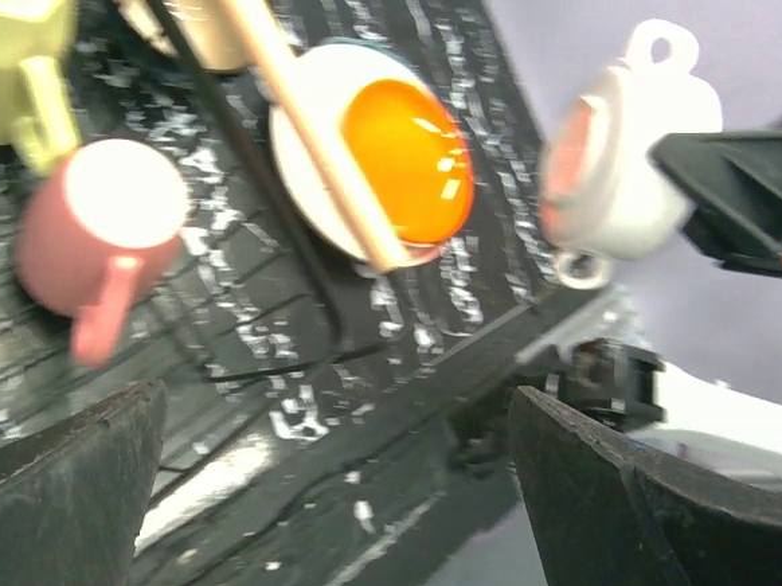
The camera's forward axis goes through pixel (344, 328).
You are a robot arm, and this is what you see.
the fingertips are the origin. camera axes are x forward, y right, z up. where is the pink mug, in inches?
(5.0, -4.4, 2.7)

